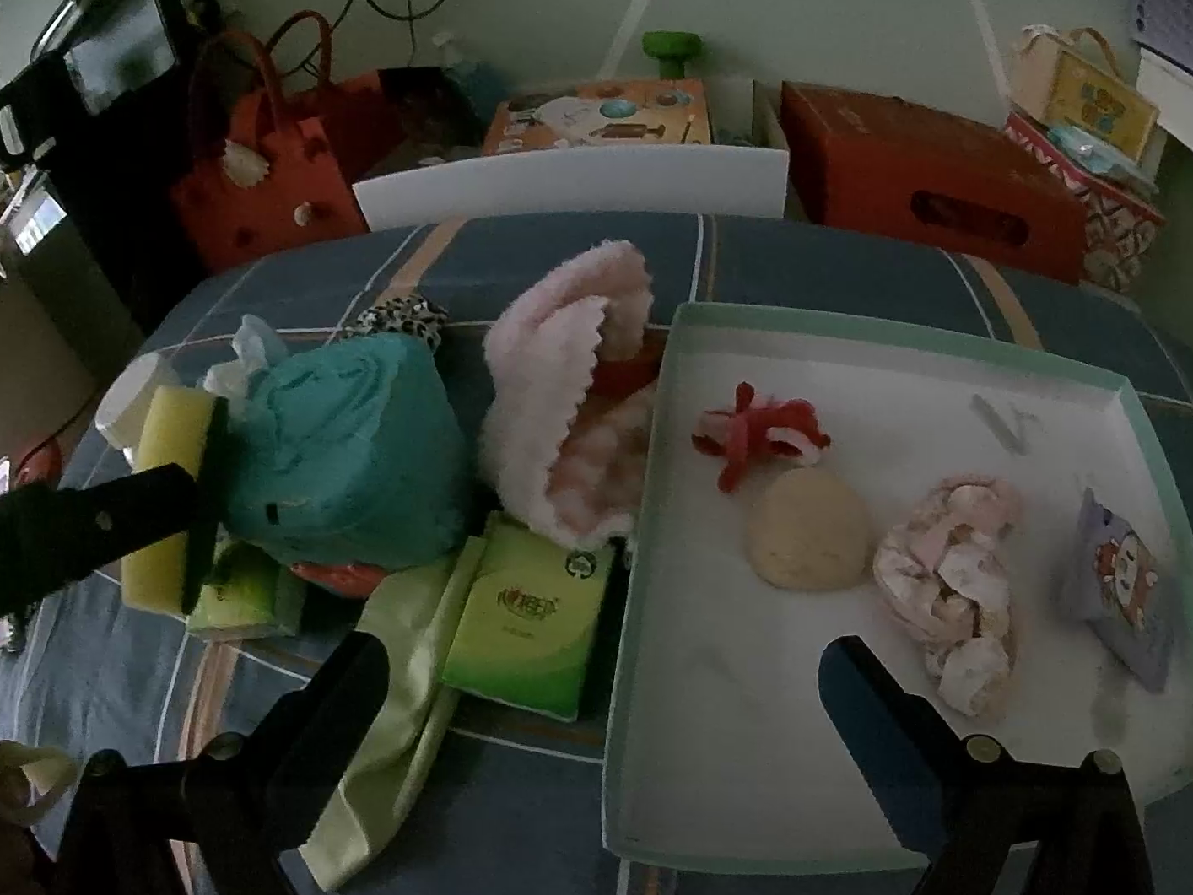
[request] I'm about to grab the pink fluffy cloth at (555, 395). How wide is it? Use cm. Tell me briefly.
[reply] roughly 7.0 cm
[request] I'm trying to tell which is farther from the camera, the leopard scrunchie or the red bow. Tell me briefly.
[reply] The leopard scrunchie, by depth.
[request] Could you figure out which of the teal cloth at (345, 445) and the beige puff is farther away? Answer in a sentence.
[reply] My answer is the beige puff.
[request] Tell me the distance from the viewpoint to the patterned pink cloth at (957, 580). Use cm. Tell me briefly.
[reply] Roughly 15.1 cm from the viewpoint.
